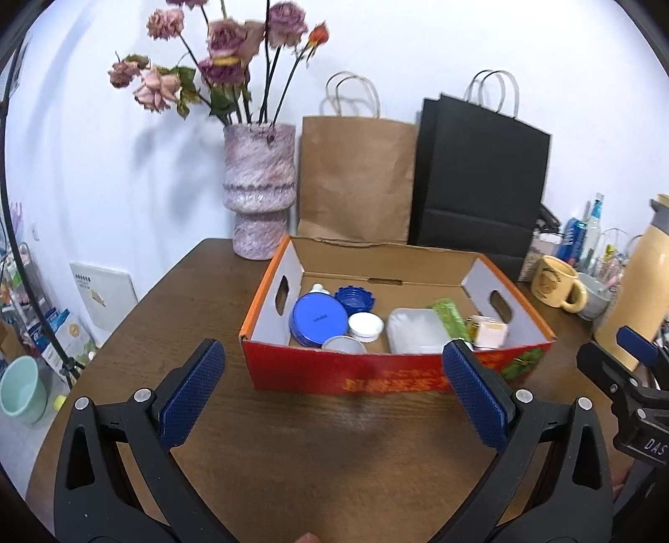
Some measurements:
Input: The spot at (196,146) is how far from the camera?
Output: approximately 0.458 m
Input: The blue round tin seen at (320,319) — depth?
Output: approximately 0.279 m
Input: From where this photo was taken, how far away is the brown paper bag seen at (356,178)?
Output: approximately 0.424 m
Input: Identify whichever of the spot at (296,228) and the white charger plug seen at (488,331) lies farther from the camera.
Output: the spot at (296,228)
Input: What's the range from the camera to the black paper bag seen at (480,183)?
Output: approximately 0.369 m
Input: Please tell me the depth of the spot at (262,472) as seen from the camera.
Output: approximately 0.147 m
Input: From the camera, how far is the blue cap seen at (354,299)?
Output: approximately 0.337 m
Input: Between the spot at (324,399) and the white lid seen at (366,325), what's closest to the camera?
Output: the spot at (324,399)
